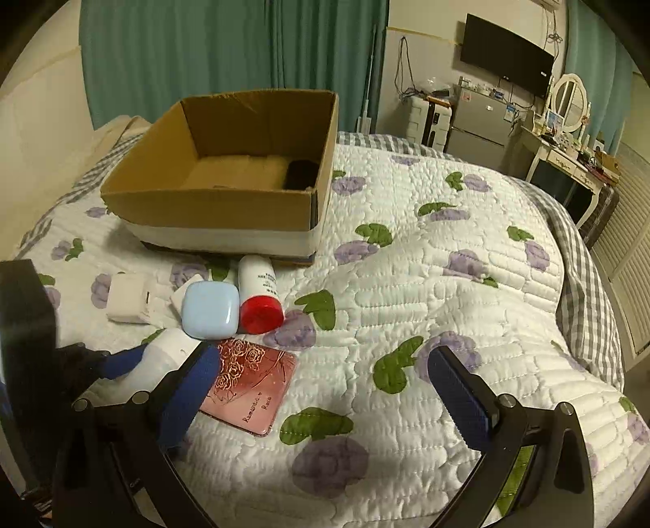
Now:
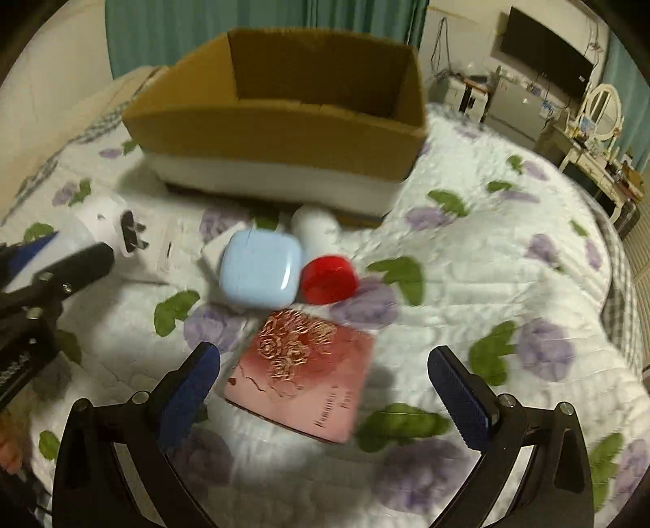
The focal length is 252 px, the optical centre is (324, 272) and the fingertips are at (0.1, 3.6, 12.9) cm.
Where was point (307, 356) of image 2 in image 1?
[241, 372]
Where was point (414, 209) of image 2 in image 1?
[343, 244]
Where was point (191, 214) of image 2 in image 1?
[163, 267]
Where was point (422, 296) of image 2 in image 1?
[335, 322]
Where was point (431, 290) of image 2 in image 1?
[342, 316]
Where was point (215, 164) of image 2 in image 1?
[175, 230]
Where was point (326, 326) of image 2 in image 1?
[258, 350]
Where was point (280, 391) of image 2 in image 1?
[220, 397]
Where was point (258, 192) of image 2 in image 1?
[210, 248]
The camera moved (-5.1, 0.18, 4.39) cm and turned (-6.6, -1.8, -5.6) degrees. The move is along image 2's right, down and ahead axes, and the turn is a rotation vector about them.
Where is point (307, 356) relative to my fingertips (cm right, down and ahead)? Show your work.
Match in image 1: (241, 372)
Lens distortion: too large to triangulate
Estimated depth: about 13.0 cm
Right of the camera: about -0.9 cm
Down from the camera: about 4.5 cm
From the fingertips = (right, down, depth) - fingertips = (-0.9, 4.5, 13.0) - (0.1, 3.6, 12.9) = (-1.0, 0.9, 0.1) cm
Between the fingers? yes
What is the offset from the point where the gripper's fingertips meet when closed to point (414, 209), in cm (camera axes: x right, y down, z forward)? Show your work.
Match in image 1: (343, 244)
Lens distortion: too large to triangulate
Estimated depth: about 21.9 cm
Right of the camera: about 8.4 cm
Down from the camera: about -5.9 cm
From the fingertips = (right, down, depth) - fingertips = (8.4, -5.9, 21.9) - (0.1, 3.6, 12.9) = (8.3, -9.5, 9.0) cm
Between the fingers? no
